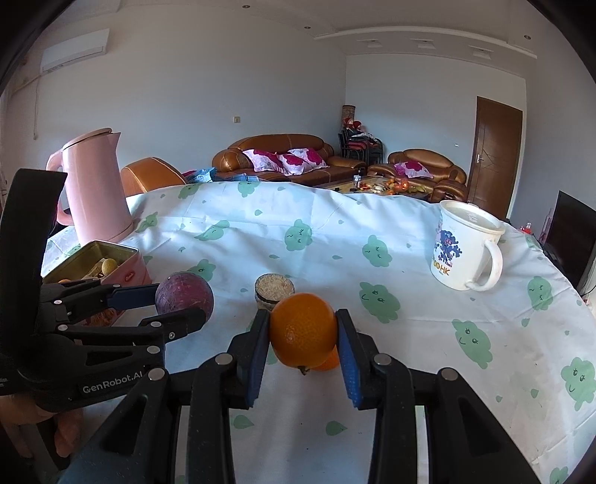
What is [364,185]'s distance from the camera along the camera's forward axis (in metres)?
1.893

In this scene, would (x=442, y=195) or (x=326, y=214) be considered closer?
(x=326, y=214)

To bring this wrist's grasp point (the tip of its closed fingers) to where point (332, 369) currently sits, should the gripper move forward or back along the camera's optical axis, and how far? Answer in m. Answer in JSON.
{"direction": "forward", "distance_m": 0.034}

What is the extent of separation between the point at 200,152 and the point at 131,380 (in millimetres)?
2821

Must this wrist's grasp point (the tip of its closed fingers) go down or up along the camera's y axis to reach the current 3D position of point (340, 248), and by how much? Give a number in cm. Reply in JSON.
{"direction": "up", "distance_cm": 4.9}

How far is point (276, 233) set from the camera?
360 mm

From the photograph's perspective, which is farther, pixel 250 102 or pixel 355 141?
pixel 355 141

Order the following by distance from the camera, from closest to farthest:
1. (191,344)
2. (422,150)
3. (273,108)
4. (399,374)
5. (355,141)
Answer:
1. (399,374)
2. (191,344)
3. (273,108)
4. (422,150)
5. (355,141)

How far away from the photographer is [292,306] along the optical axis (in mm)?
110

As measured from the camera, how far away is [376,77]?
3183 millimetres

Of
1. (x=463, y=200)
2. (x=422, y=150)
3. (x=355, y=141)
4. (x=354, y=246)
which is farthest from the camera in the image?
(x=355, y=141)

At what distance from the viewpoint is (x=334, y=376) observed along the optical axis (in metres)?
0.158

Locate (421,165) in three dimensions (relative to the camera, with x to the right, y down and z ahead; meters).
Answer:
(1.795, -1.362, 2.878)

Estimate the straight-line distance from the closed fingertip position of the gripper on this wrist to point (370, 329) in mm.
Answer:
97

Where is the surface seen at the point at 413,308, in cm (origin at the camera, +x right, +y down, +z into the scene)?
(12.2, 5.6, 22.1)

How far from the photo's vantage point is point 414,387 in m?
0.062

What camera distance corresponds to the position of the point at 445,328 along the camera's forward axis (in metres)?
0.194

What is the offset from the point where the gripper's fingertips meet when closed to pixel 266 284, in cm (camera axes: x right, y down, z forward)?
(-3.2, -1.1, 7.5)

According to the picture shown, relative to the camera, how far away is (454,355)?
0.163 m

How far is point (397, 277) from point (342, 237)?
0.361 feet

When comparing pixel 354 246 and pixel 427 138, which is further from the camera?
pixel 427 138

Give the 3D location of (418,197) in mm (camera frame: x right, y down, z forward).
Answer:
(1080, -536, 1847)

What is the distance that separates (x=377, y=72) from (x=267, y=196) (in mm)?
4604

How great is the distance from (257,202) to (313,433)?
353 mm

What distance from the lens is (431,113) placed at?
2.891 metres

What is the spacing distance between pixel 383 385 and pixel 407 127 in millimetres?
4415

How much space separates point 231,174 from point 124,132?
1.311m
